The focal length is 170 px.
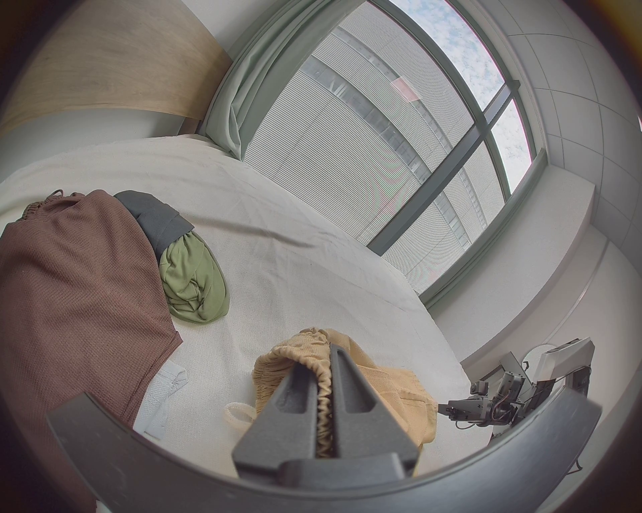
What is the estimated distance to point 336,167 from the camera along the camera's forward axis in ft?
3.625

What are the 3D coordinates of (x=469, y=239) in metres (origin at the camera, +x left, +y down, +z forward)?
(-1.722, -0.205, 1.606)

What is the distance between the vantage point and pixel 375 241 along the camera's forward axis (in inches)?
59.54

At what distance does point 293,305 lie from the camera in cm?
34.2

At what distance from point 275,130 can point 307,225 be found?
67.4 centimetres

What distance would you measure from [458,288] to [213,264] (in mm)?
2225

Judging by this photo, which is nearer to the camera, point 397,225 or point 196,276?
point 196,276

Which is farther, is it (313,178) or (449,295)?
(449,295)

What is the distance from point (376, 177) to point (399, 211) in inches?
15.51

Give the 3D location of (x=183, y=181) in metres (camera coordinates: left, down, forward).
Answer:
(0.372, -0.206, 0.370)

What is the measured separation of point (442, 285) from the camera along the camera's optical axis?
1.691m

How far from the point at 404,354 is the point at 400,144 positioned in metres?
1.338

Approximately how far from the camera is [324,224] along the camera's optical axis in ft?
3.321

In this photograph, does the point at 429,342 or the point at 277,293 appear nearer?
the point at 277,293

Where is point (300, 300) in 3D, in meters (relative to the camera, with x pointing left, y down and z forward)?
(0.044, 0.093, 0.368)

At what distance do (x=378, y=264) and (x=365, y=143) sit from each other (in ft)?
2.775

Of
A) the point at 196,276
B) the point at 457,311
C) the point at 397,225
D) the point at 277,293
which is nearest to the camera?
the point at 196,276

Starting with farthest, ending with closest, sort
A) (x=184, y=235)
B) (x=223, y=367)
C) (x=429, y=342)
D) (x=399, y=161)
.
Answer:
1. (x=399, y=161)
2. (x=429, y=342)
3. (x=184, y=235)
4. (x=223, y=367)

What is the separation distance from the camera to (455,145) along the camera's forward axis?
112.4 centimetres

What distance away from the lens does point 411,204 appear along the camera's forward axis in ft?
4.394

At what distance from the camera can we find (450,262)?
1.738m

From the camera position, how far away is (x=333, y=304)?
1.443 ft

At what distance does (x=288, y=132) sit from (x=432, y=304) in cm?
216.3
